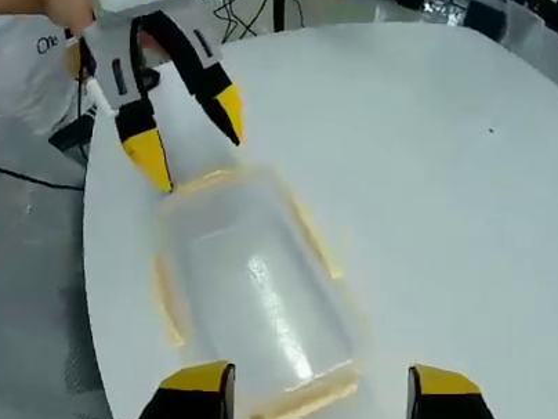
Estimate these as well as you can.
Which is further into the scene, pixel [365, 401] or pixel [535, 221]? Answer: pixel [535, 221]
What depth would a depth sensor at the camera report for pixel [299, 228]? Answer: about 11.0 inches
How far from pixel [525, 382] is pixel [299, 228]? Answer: about 10.7 inches
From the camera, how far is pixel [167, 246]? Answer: about 11.0 inches
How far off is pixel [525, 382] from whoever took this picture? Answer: about 6.2 inches
